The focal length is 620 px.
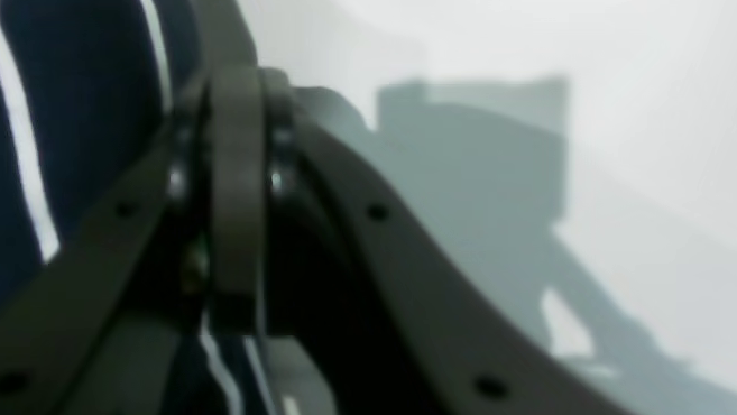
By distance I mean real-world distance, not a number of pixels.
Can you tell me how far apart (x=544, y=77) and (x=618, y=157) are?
0.023m

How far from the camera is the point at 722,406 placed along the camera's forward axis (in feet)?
0.501

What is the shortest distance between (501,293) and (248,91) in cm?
8.6

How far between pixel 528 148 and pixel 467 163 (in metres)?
0.014

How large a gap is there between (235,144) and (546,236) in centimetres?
8.6

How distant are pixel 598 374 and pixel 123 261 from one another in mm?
123

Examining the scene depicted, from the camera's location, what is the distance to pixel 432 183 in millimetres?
155

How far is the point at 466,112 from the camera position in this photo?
148 millimetres

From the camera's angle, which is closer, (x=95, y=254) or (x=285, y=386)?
(x=95, y=254)

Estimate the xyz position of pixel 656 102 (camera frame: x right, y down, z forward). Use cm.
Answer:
(5.8, -2.2, 13.9)

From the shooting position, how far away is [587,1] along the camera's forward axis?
0.449 feet

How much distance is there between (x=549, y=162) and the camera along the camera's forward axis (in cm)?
14.7

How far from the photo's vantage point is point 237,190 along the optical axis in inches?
3.49

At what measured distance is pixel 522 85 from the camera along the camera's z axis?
14.4cm

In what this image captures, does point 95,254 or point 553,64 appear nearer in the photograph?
point 95,254

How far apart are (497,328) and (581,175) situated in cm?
8.6

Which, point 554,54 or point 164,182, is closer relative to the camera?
point 164,182

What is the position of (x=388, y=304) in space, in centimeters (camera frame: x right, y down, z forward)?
(0.2, 1.0, 6.9)

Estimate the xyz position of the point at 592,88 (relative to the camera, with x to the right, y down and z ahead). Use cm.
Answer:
(4.6, -2.6, 14.1)

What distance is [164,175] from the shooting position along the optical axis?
8.5cm

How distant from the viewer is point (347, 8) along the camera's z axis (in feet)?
0.486
